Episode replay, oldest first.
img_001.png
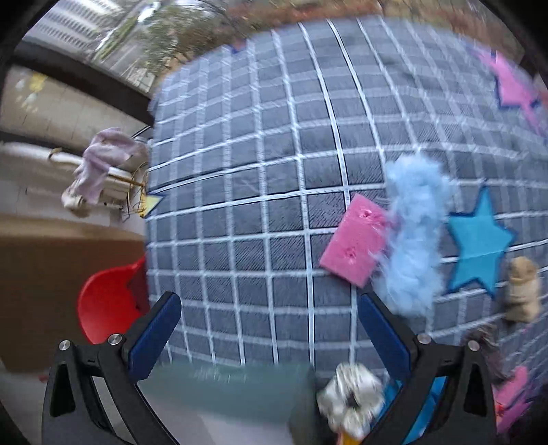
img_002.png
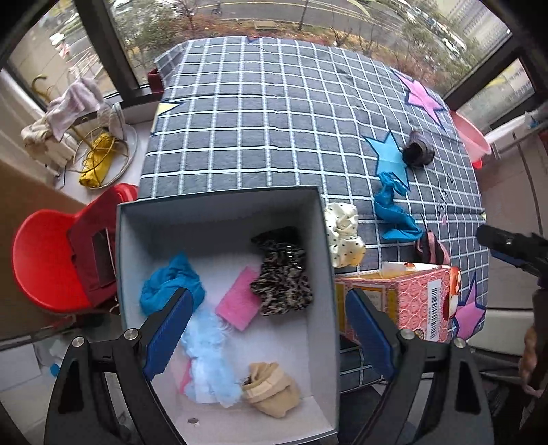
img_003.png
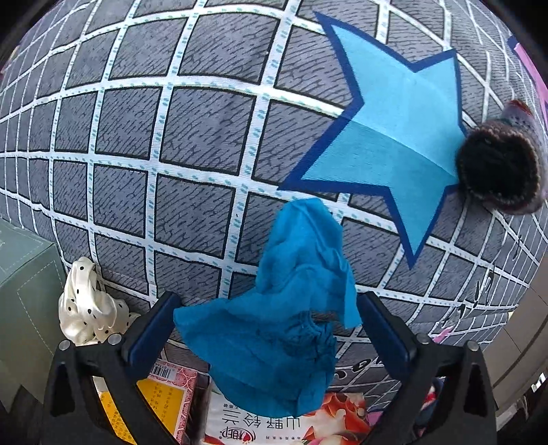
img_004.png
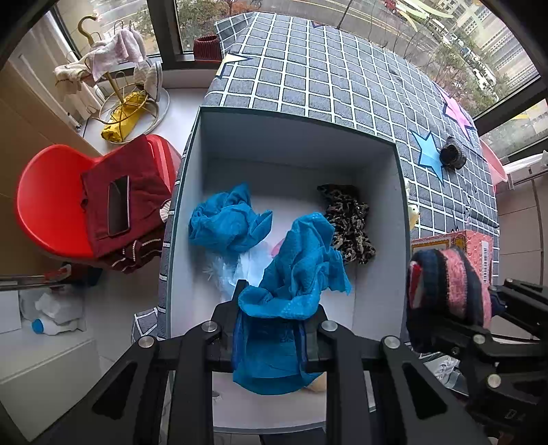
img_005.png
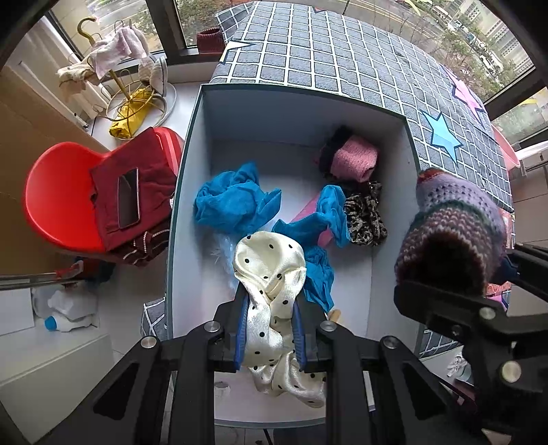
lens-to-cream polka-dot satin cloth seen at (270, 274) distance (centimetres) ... 10.5
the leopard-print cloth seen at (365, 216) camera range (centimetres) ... 20.1
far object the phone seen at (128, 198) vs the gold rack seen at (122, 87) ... gold rack
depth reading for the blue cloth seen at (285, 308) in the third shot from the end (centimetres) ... 7.5
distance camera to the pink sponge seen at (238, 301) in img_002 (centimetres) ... 23.9
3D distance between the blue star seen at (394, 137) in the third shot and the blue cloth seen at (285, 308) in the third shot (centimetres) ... 8.0
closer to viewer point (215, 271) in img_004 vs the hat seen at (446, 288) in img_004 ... hat seen at (446, 288) in img_004
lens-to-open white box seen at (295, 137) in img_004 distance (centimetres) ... 19.6
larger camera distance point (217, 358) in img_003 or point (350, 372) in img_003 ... point (350, 372) in img_003
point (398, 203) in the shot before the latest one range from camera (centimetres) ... 18.1
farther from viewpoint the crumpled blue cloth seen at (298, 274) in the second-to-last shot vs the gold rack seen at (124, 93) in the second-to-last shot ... gold rack
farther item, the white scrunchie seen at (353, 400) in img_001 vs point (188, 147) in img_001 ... point (188, 147) in img_001
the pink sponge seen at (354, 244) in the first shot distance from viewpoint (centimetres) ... 18.3
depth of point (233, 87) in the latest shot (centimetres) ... 14.7
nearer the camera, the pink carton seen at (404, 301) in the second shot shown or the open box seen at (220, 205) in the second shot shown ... pink carton
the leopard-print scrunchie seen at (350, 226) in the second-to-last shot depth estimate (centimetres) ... 21.7
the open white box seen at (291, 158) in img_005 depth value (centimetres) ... 23.8
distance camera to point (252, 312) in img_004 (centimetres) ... 8.2
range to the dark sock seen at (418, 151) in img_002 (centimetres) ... 29.8
